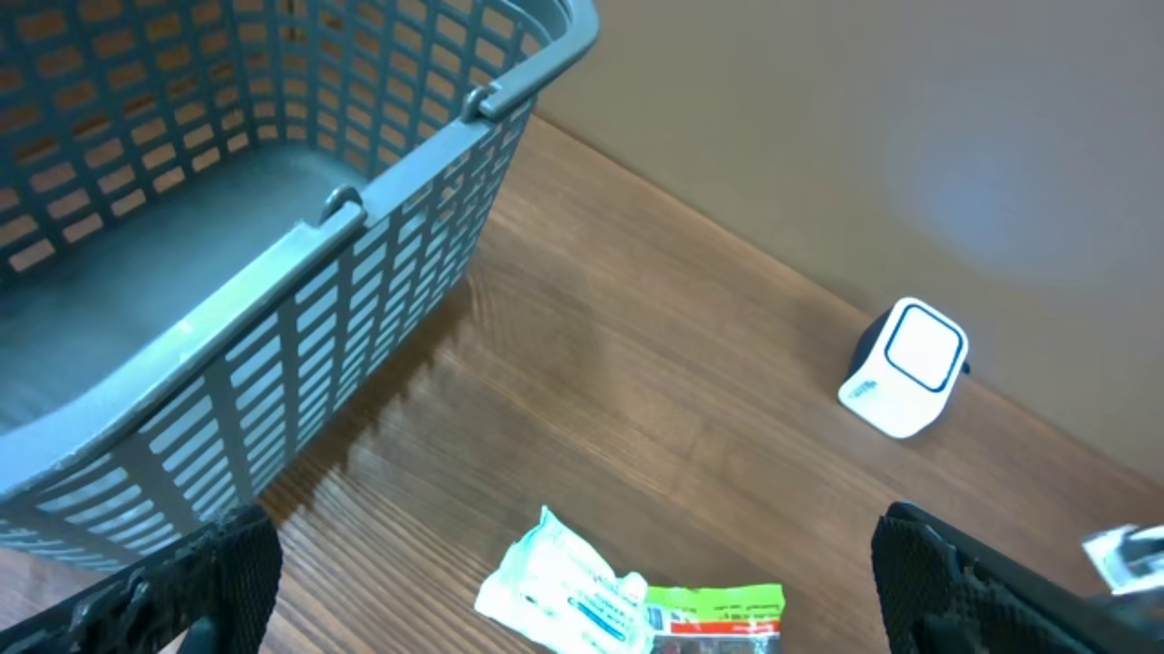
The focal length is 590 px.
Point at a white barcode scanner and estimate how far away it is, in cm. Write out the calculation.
Position in the image: (906, 366)
Endpoints: (868, 420), (942, 314)
Apparent size = √((942 − 868)² + (420 − 314)²) = 129 px
Physical size ≈ 13.9 cm
Depth = focal length × physical size / apparent size = 590 × 13.9 / 129 = 63.6 cm
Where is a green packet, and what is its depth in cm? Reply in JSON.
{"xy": [710, 620], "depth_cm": 42.6}
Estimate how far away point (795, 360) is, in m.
0.653
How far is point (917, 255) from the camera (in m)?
0.666
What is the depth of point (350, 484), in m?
0.432
